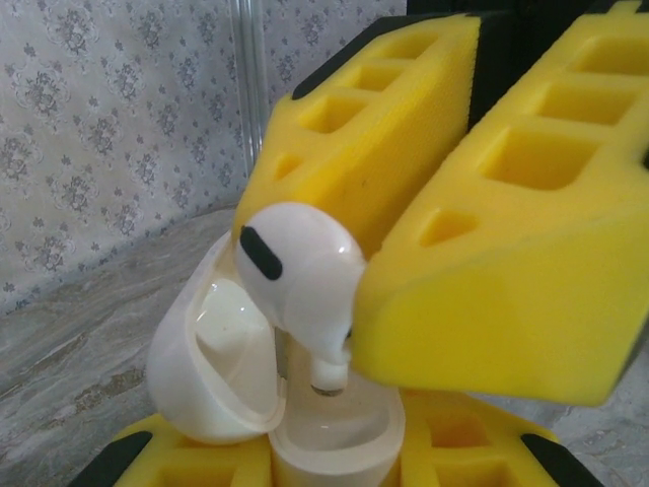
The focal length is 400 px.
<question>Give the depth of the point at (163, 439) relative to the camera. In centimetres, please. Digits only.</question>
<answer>6.2</answer>
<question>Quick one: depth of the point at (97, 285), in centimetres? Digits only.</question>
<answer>51.6</answer>
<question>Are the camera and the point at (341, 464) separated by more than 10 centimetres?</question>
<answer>No.</answer>
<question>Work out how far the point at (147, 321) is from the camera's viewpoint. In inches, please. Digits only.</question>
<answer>18.0</answer>
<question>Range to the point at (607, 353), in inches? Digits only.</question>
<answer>1.6</answer>
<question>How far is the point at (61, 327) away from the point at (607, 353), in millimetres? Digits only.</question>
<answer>525</answer>
